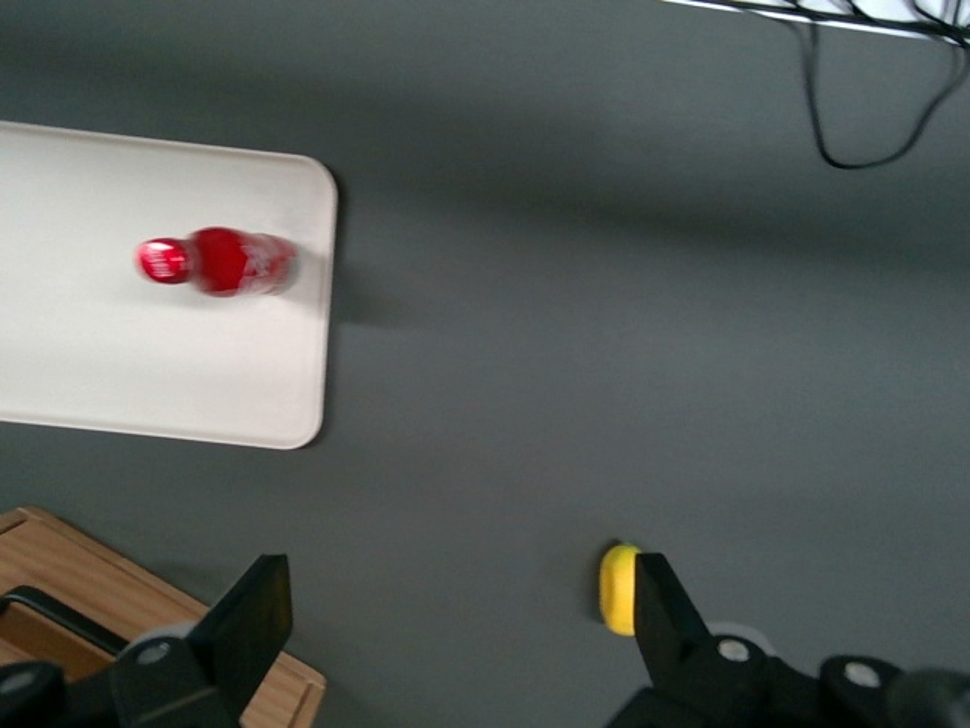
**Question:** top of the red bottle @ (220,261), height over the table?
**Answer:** Approximately 17.7 centimetres

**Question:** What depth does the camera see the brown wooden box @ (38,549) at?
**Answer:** Approximately 52.3 centimetres

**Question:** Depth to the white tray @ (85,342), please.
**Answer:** Approximately 53.8 centimetres

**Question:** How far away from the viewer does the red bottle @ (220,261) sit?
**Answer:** Approximately 39.9 centimetres

